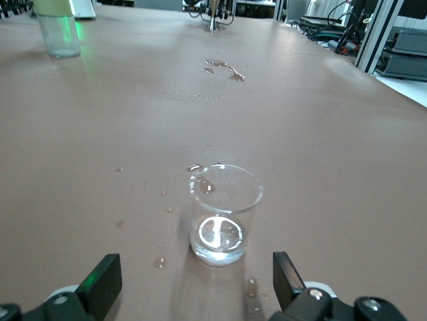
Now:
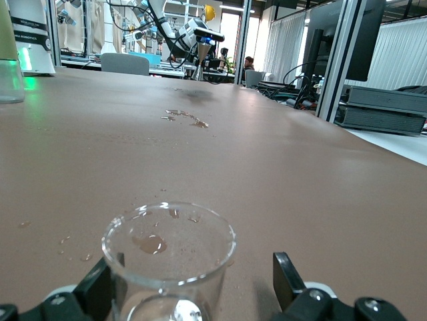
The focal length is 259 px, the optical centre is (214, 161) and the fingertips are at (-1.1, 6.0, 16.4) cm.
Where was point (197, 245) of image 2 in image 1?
[237, 191]
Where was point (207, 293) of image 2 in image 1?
[244, 219]
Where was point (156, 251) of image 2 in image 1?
[208, 191]
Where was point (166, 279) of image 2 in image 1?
[218, 209]
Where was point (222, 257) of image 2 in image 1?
[253, 200]
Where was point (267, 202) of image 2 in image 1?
[293, 159]
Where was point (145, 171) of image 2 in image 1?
[193, 127]
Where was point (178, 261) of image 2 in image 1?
[223, 199]
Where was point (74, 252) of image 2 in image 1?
[155, 189]
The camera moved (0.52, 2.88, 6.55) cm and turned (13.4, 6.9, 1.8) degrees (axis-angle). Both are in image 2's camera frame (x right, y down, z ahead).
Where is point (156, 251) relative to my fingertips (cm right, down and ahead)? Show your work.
Same point in image 1: (208, 191)
Lens distortion: small
Without the rotation = (208, 191) rotated by (-13.4, -6.9, -1.8) degrees = (177, 257)
Parallax in x = 177 - 156 = 21 px
Pixels from centre = 177 - 214 = -37 px
Depth = (focal length * move right - pixels from centre * move ahead) / parallax = (259 * 0.52 - (-37) * 6.55) / 21 = (134.68 - (-242.35)) / 21 = 377.03 / 21 = 18.0 cm
Right of the camera = (x - centre x) * depth / focal length = (156 - 214) * 18.0 / 259 = -4.0 cm
Down from the camera = (y - centre y) * depth / focal length = (251 - 161) * 18.0 / 259 = 6.3 cm
Offset = (right, down, depth) - fingertips = (-4.0, 6.3, 18.0) - (-1.1, 6.0, 16.4) = (-2.9, 0.3, 1.6) cm
Would closing now pinch that exact spot? no
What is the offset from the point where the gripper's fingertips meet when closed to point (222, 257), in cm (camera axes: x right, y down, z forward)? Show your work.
Same point in image 1: (253, 200)
Lens distortion: small
Without the rotation = (253, 200) rotated by (-13.4, -6.9, -1.8) degrees = (225, 264)
Parallax in y = 264 - 257 = 7 px, too small to triangulate
Depth ≈ 17.8 cm
Right of the camera = (x - centre x) * depth / focal length = (222 - 214) * 17.8 / 259 = 0.5 cm
Down from the camera = (y - centre y) * depth / focal length = (257 - 161) * 17.8 / 259 = 6.6 cm
Offset = (right, down, depth) - fingertips = (0.5, 6.6, 17.8) - (-1.1, 6.0, 16.4) = (1.6, 0.6, 1.4) cm
Would closing now pinch that exact spot? maybe
